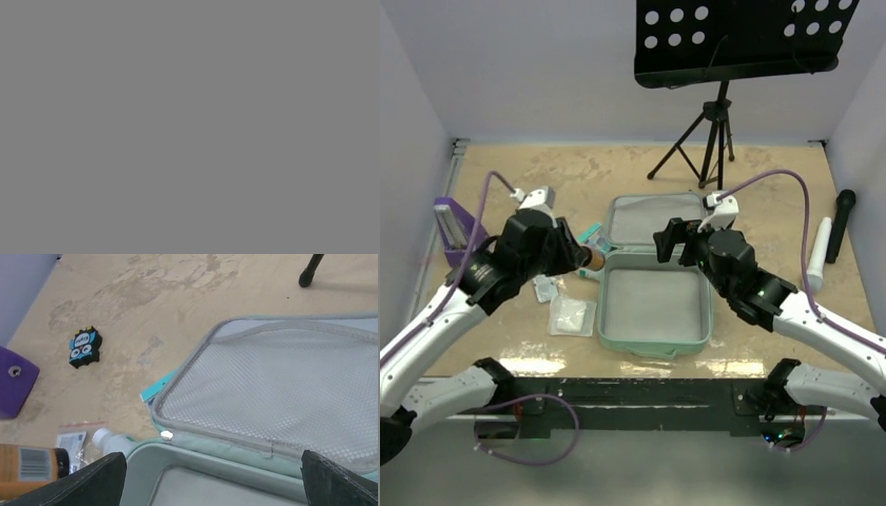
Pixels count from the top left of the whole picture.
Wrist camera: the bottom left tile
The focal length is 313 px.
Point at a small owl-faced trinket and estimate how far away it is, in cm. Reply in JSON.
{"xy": [82, 347], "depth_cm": 52.2}
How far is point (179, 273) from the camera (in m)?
0.546
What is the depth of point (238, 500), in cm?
34.8
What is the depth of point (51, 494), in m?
0.091
